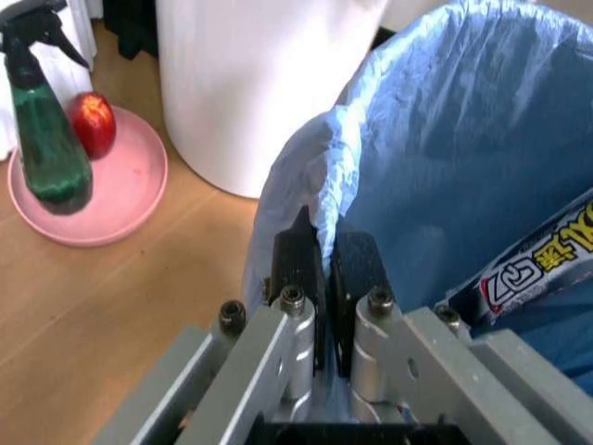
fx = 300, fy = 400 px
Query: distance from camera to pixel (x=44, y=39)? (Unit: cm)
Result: 33.5 cm
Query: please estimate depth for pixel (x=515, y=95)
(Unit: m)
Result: 0.166 m
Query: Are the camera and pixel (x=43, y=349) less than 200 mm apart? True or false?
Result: False
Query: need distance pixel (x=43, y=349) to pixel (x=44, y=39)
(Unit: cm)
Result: 28.3 cm
